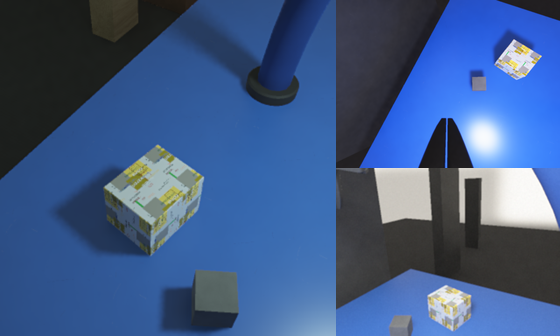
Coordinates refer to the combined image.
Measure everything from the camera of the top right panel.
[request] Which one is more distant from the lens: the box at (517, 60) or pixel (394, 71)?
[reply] That would be pixel (394, 71).
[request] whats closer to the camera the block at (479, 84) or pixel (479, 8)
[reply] The block at (479, 84) is closest.
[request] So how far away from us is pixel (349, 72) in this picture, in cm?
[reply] Pixel (349, 72) sits about 45.4 centimeters away.
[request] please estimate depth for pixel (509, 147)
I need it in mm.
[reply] About 420 millimeters.
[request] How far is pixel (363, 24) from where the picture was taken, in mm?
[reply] Pixel (363, 24) sits about 420 millimeters away.
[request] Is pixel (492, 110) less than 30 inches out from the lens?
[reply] Yep
